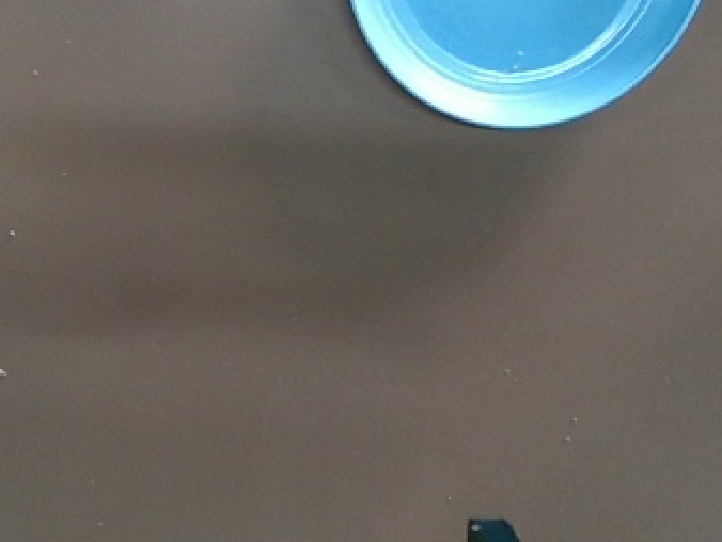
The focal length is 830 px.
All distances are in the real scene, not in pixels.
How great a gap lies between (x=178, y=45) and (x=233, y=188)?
9.3 centimetres

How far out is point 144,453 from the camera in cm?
57.5

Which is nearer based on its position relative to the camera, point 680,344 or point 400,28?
point 400,28

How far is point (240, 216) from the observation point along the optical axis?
20.28 inches

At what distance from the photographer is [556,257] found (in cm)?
54.1

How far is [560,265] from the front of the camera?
543mm

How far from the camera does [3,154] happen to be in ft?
1.603

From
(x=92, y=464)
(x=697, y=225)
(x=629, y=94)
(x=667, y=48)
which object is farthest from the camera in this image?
(x=92, y=464)

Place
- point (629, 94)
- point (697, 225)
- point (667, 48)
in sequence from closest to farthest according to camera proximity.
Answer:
point (667, 48)
point (629, 94)
point (697, 225)

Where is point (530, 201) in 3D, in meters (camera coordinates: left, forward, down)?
(-0.104, 0.526, -0.044)

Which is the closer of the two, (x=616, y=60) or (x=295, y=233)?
(x=616, y=60)

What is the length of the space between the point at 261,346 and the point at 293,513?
0.440ft

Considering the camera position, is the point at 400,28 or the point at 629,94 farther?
the point at 629,94

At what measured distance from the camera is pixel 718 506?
0.621 metres

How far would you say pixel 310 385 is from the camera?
563 millimetres

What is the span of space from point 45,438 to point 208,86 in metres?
0.274

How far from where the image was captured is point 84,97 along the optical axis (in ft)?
1.574

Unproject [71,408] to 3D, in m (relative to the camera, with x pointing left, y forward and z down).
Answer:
(0.199, 0.558, 0.095)

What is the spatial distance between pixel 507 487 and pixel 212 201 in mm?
291

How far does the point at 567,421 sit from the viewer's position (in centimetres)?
58.7

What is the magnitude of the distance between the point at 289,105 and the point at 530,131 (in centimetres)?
14.7

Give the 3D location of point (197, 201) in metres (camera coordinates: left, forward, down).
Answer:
(0.103, 0.509, -0.044)

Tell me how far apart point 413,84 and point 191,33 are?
0.133 m
